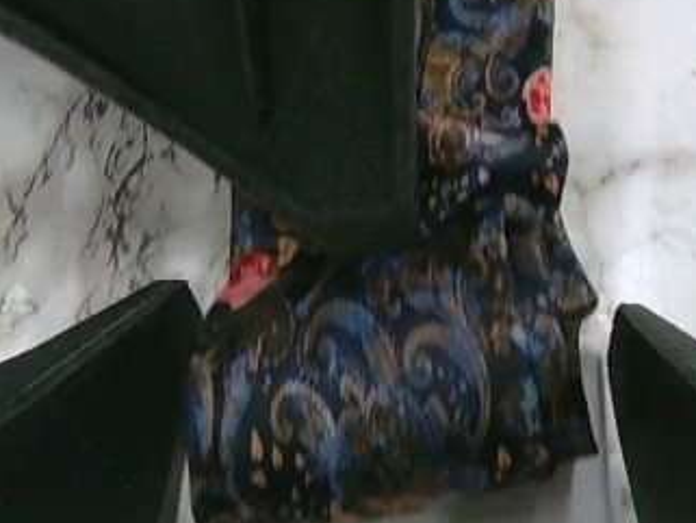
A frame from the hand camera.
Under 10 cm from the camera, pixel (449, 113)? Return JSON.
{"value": false}
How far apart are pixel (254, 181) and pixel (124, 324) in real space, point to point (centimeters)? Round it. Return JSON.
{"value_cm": 3}
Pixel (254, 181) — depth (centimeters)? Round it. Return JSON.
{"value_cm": 13}
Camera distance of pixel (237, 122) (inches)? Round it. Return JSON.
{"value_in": 5}
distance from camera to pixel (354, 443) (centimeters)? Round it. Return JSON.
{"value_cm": 13}
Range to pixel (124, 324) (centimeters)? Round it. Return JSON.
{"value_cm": 13}
